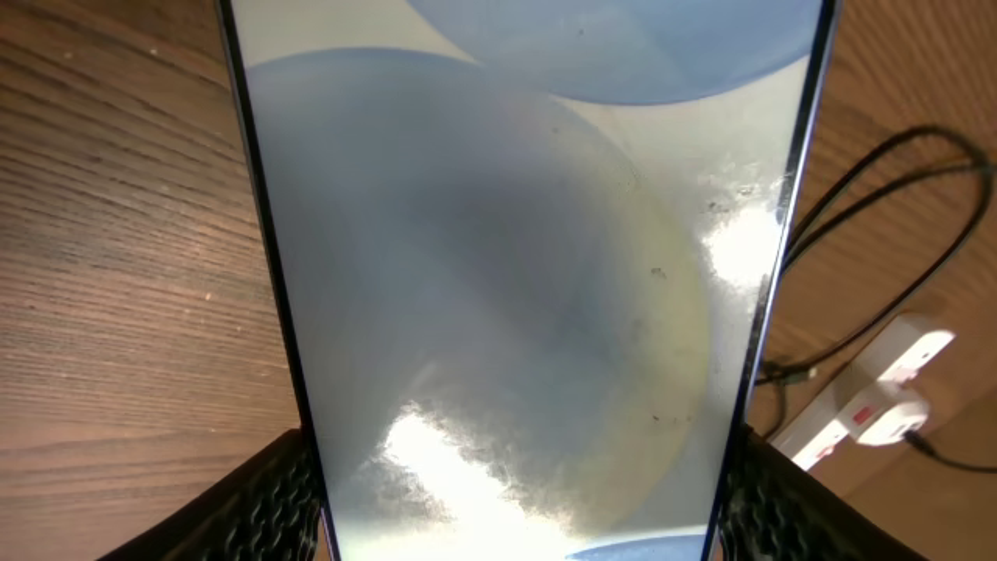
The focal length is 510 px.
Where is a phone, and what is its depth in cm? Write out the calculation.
Position in the image: (524, 158)
Edge pixels: (273, 280), (775, 280)
Size in pixels = 775 - 273 = 502 px
Actual size ≈ 7.5 cm
Depth = focal length · actual size / size in pixels = 510 · 7.5 / 502 = 7.6 cm
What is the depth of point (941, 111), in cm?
26.8
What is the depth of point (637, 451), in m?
0.09
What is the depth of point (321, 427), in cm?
8.8
